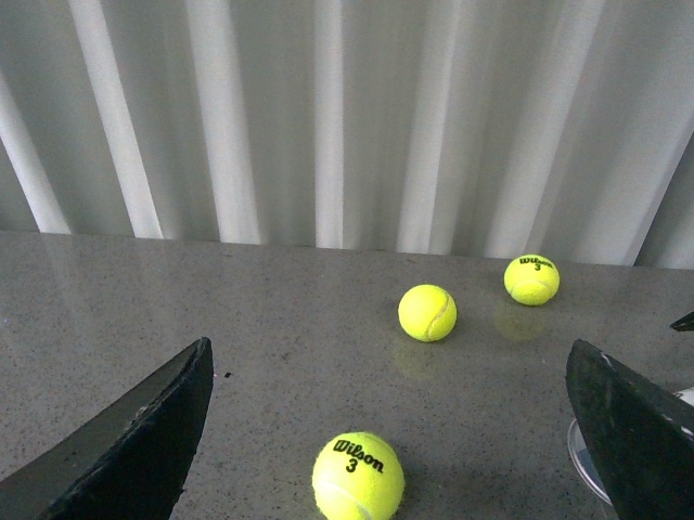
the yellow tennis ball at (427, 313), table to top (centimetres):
6.1
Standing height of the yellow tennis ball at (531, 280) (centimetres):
5.7
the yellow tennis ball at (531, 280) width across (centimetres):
6.6
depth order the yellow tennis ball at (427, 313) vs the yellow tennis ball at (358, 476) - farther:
yellow tennis ball at (427, 313)
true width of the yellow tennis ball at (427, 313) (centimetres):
6.6
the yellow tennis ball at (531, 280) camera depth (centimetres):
55.3
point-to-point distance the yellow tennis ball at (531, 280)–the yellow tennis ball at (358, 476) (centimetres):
36.5
